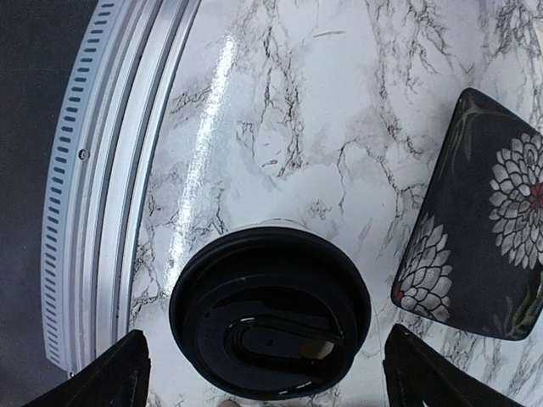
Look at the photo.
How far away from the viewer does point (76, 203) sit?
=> 251 millimetres
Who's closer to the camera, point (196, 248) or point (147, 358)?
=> point (147, 358)
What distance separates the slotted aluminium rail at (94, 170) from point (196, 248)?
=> 126 millimetres
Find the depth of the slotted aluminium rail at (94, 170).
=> 247 millimetres
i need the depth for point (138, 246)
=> 246 millimetres
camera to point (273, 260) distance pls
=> 104 millimetres
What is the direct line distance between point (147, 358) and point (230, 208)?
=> 153 millimetres
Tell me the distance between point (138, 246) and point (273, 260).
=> 185 millimetres
